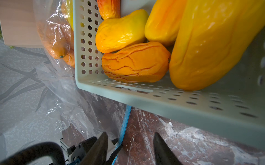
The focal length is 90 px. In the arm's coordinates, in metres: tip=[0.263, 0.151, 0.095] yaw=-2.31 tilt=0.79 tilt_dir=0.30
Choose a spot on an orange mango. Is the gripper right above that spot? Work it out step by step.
Orange mango: at (136, 62)
Where the gripper would land: (163, 110)
Gap right in the image ≈ -0.016 m
Gap up in the image ≈ 0.072 m
Image right, in the arm's axes = (cos(yaw), sin(yaw)) = (cos(-2.31), sin(-2.31)) = (-0.674, -0.739)
Image up, in the arm's axes = (-sin(yaw), cos(yaw)) = (0.739, -0.674)
Move = gap right * image right + gap up * image up = -0.016 * (-0.674, -0.739) + 0.072 * (0.739, -0.674) = (0.064, -0.037) m
Goal = tip + move = (0.263, 0.151) + (0.064, -0.037) = (0.327, 0.114) m
Length of the move = sqrt(0.064^2 + (-0.037)^2) = 0.074 m
Lined up (within 0.02 m)? 0.074 >= 0.02, so no
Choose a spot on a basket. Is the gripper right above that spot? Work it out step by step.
Basket: at (157, 97)
Where the gripper would land: (163, 110)
Gap right in the image ≈ 0.020 m, ignoring height (the point only appears left of the landing spot because of the viewpoint)
Gap up in the image ≈ 0.037 m
Image right, in the arm's axes = (cos(yaw), sin(yaw)) = (cos(-2.31), sin(-2.31)) = (-0.674, -0.739)
Image up, in the arm's axes = (-sin(yaw), cos(yaw)) = (0.739, -0.674)
Move = gap right * image right + gap up * image up = 0.020 * (-0.674, -0.739) + 0.037 * (0.739, -0.674) = (0.014, -0.040) m
Goal = tip + move = (0.263, 0.151) + (0.014, -0.040) = (0.277, 0.111) m
Length of the move = sqrt(0.014^2 + (-0.040)^2) = 0.042 m
Lined up (within 0.02 m)? 0.042 >= 0.02, so no
